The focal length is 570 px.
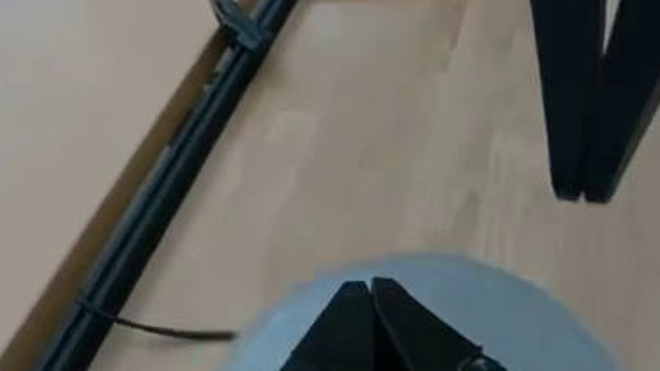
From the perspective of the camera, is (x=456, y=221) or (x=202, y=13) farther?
(x=202, y=13)

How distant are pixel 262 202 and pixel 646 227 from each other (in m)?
0.240

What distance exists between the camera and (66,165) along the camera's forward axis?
461 mm

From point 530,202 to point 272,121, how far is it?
0.212m

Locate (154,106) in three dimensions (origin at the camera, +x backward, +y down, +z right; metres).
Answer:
(-0.475, -0.065, -0.146)

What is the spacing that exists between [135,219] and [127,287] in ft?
0.165

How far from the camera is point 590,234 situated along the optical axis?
0.314 m

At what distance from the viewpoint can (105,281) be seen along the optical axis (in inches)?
14.76

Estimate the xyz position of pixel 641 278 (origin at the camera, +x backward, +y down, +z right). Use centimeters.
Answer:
(-29.0, 4.7, 15.8)

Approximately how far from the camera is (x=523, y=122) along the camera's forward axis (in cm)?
38.1

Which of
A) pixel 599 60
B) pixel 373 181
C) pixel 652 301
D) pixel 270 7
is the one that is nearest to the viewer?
pixel 599 60

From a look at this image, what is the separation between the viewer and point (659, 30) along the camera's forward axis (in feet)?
0.295

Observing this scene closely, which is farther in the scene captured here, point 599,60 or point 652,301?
point 652,301

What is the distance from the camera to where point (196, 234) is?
40.3 centimetres

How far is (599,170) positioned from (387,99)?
34.1 cm

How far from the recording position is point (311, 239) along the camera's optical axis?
37.1cm

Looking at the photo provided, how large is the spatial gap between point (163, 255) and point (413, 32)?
0.872 feet

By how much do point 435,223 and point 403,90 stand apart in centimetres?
12.8

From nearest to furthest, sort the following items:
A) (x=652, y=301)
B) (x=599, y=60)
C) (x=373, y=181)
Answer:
(x=599, y=60) < (x=652, y=301) < (x=373, y=181)

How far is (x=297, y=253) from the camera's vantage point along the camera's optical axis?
367 millimetres

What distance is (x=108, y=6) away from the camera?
623 millimetres

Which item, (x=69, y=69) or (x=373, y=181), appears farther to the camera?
(x=69, y=69)

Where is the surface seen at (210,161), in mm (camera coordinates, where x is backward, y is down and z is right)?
(-446, -18, -93)
